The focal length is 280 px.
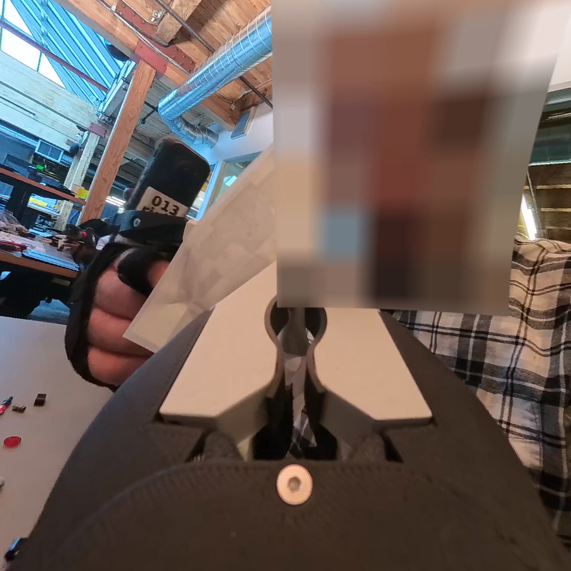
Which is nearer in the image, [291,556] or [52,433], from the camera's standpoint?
[291,556]

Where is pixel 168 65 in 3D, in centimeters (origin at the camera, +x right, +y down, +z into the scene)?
(-145.0, -273.7, 361.8)

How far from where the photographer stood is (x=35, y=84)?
4854 millimetres

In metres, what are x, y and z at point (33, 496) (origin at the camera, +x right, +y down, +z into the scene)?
(-0.181, 0.152, 0.212)

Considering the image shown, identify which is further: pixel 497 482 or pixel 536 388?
pixel 536 388

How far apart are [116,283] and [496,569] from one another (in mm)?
209

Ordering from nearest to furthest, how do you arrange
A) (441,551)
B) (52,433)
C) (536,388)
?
(441,551) → (536,388) → (52,433)

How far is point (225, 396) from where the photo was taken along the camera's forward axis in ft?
0.225

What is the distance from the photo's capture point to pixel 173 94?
3593mm

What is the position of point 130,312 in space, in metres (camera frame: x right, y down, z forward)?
(-0.099, 0.017, 0.187)

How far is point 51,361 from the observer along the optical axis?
0.404m

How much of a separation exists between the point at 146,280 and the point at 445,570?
0.183m

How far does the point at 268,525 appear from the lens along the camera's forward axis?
4.4 cm

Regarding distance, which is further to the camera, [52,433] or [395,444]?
[52,433]

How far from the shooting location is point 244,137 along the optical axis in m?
3.994

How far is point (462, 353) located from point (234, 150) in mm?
4463

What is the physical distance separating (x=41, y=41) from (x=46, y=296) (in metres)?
5.398

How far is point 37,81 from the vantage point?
15.906 ft

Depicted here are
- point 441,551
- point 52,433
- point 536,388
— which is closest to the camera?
point 441,551

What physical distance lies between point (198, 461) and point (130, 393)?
0.028 metres

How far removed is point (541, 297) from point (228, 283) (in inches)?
11.03

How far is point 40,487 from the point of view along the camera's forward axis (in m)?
0.222

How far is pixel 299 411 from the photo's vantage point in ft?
0.940
